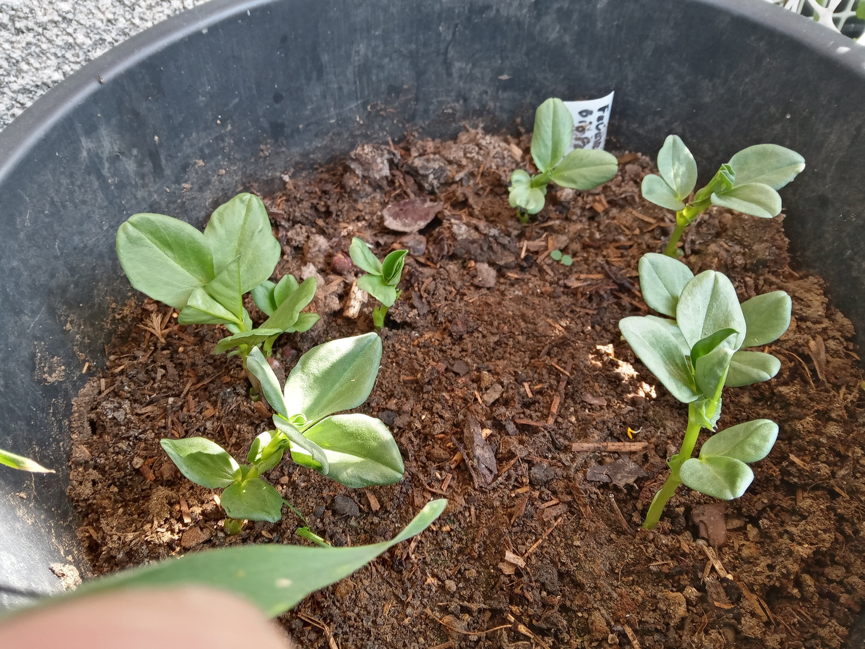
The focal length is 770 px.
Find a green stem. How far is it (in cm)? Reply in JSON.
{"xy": [674, 468], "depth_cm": 28.7}
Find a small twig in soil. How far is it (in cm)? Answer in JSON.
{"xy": [609, 446], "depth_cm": 33.6}
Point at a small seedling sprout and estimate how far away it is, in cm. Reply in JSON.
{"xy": [707, 369], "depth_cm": 26.2}
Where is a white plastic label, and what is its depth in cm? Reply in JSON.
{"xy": [590, 122], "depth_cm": 42.3}
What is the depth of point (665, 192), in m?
0.366
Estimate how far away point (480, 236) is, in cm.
40.4
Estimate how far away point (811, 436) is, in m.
0.324
